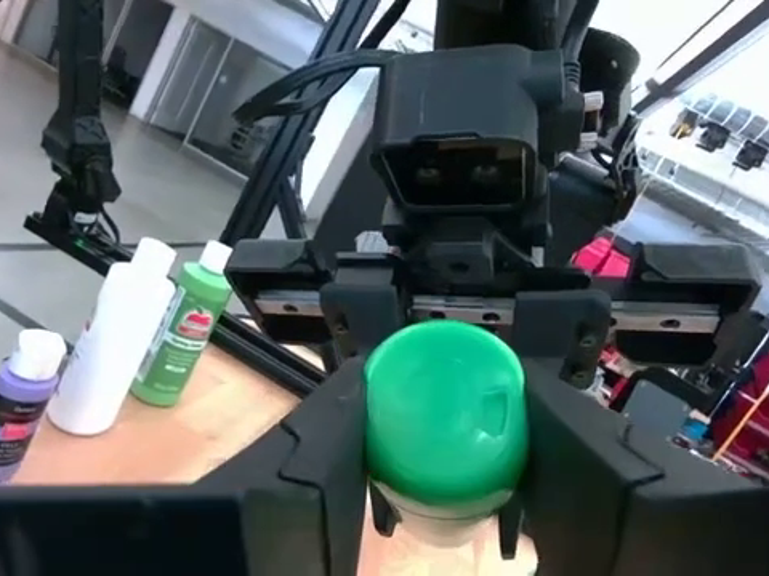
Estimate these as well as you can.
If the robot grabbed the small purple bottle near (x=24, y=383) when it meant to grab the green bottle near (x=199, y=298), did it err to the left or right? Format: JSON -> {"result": "left"}
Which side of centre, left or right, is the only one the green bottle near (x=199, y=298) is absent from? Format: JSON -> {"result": "right"}
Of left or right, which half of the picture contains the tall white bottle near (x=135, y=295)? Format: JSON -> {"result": "left"}
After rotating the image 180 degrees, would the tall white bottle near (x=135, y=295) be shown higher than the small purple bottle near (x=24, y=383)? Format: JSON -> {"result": "no"}
